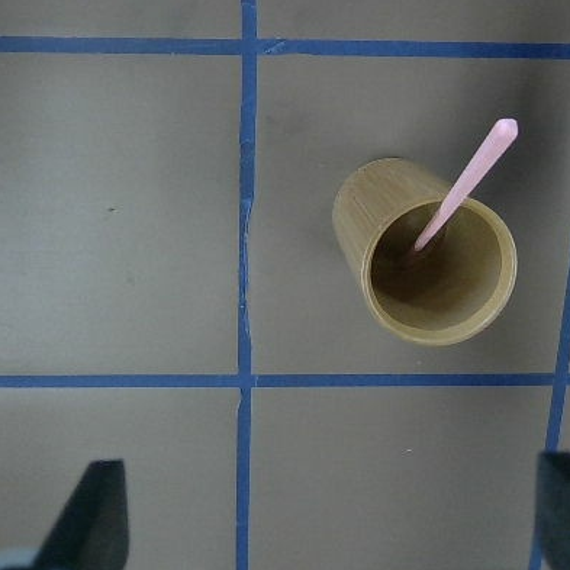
Looking at the image, does the cup sit to the right of the end effector? True or false?
true

Along the gripper's pointing direction, would the cup lie beyond a 10 cm advance? True or false?
true

